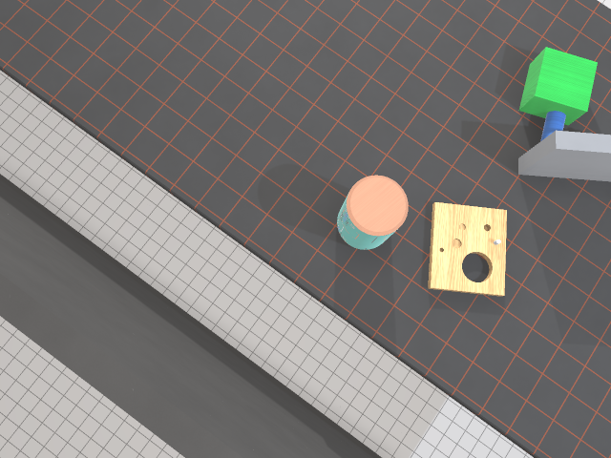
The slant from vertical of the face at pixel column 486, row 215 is 90°.
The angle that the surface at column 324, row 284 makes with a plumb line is 90°.
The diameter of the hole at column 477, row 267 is 4.2 cm.
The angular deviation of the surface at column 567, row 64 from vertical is 90°.
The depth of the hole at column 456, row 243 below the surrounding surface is 0.4 cm.
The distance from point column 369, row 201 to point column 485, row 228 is 20.9 cm.
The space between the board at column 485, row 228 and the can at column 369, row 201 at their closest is 5.7 cm.
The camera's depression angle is 78°.
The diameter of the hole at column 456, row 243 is 1.3 cm.
